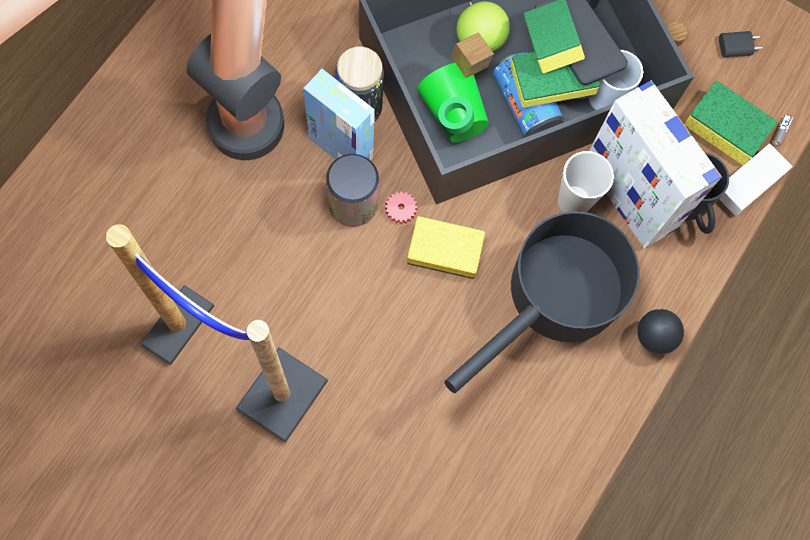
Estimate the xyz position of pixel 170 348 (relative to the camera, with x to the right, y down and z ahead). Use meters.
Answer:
(-0.332, 0.111, 1.544)

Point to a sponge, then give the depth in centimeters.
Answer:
(445, 247), 158.5 centimeters

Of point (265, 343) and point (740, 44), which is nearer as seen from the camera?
point (265, 343)

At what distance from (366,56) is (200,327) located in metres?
0.455

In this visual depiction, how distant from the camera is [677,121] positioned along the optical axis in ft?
4.773

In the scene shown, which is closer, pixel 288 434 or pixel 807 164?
pixel 288 434

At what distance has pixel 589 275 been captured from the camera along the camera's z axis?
1.611 metres

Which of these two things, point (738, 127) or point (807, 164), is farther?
point (807, 164)

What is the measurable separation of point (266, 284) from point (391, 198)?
22.5 cm

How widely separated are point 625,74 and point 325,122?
0.479 meters

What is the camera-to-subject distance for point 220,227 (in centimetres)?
161.4

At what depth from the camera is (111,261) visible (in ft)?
5.226

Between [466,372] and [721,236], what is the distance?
0.479m

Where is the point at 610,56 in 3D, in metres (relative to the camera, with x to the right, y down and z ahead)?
(0.298, -0.309, 1.587)

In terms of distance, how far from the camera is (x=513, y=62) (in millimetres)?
1600

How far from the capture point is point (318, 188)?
1638 millimetres

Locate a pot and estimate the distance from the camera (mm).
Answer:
[565, 285], 1605 mm

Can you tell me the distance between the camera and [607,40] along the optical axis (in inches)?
63.00

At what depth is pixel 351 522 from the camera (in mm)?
1500
